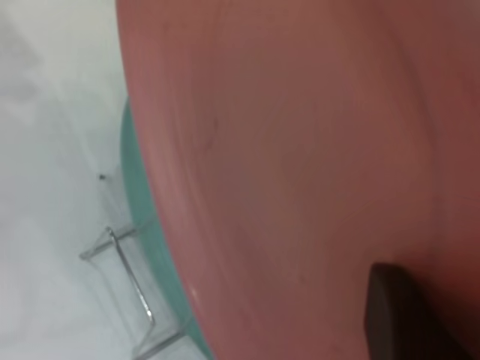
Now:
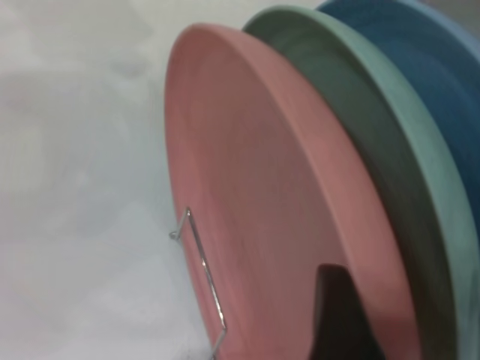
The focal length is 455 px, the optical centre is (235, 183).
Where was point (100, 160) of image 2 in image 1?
out of view
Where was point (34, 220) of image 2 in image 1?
out of view
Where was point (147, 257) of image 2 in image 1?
[44, 266]
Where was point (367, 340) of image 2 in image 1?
on the gripper
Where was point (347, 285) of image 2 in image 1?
on the gripper
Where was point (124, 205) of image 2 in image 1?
[21, 218]
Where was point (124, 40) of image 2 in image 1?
[19, 61]
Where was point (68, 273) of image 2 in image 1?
out of view
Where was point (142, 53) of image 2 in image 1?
[37, 75]
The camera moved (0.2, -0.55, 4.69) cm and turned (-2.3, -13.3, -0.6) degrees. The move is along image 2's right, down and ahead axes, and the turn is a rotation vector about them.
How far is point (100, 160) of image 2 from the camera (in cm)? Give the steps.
In image 1: out of view, so can't triangulate
Depth: about 33.3 cm
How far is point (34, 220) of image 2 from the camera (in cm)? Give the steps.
In image 1: out of view, so can't triangulate
Depth: about 31.2 cm
